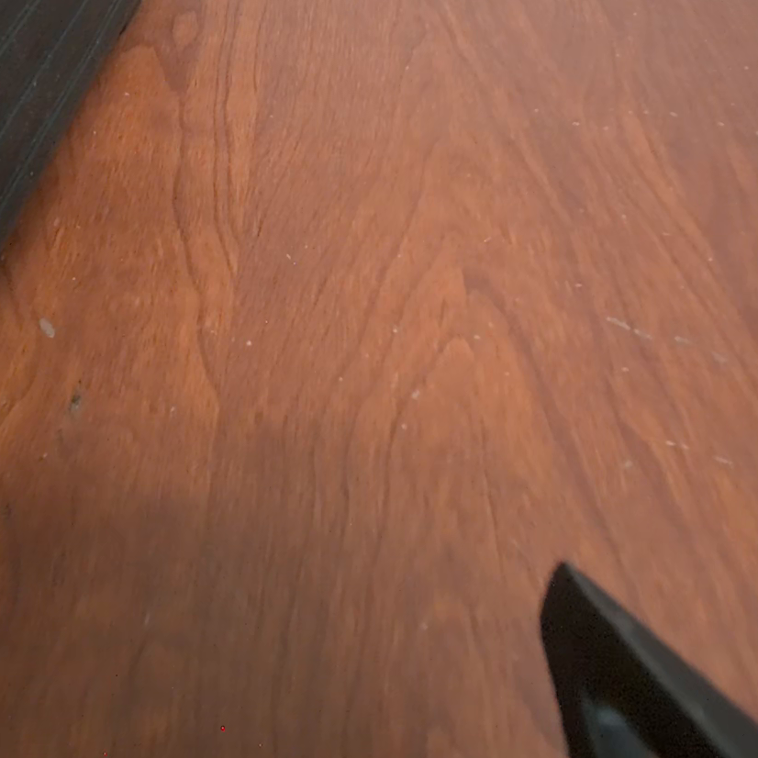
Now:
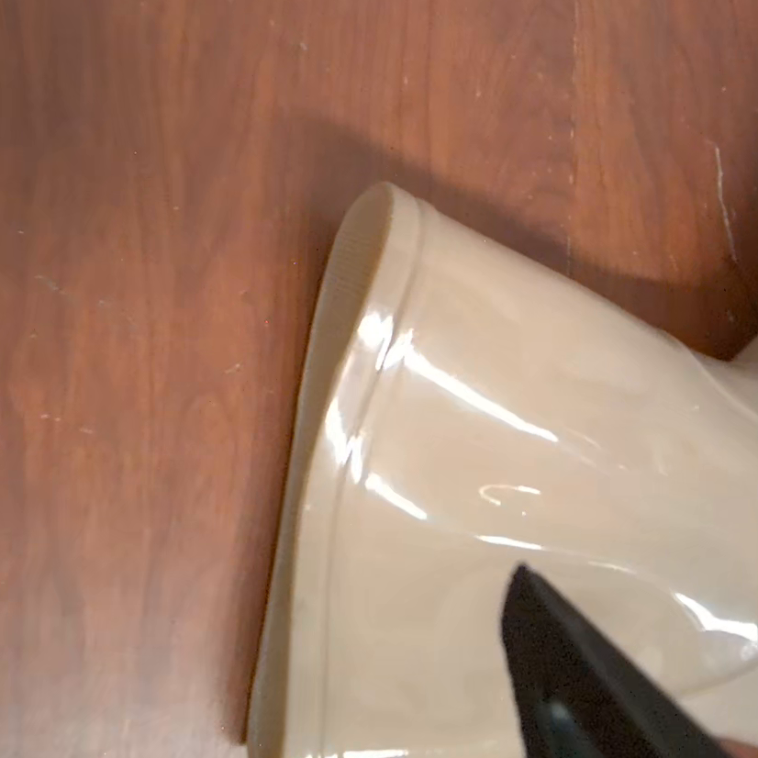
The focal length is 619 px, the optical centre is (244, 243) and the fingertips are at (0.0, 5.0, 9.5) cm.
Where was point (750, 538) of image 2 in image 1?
out of view
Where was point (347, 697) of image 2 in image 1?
out of view
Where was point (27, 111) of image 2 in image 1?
[545, 203]
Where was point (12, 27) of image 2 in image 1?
[514, 155]
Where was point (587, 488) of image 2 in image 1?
out of view
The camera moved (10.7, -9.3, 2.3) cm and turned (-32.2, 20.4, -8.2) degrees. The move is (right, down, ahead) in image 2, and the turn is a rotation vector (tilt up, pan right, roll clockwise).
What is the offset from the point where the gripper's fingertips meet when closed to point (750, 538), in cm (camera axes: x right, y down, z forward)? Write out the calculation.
Match in image 1: out of view, so can't triangulate
Depth ≈ 20.4 cm
Right of the camera ≈ 16.8 cm
Down from the camera ≈ 9.1 cm
Offset = (right, down, depth) - fingertips = (16.8, 9.1, 20.4) - (0.0, 5.0, 9.5) = (16.8, 4.1, 10.9) cm
If I closed now, would that point be between the fingertips? no
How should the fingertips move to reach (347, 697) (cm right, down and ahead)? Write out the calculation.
Match in image 1: out of view, so can't triangulate
Depth ≈ 18.6 cm
Right of the camera ≈ 3.1 cm
Down from the camera ≈ 12.8 cm
Offset = (right, down, depth) - fingertips = (3.1, 12.8, 18.6) - (0.0, 5.0, 9.5) = (3.1, 7.8, 9.1) cm
If I closed now, would that point be between the fingertips? no
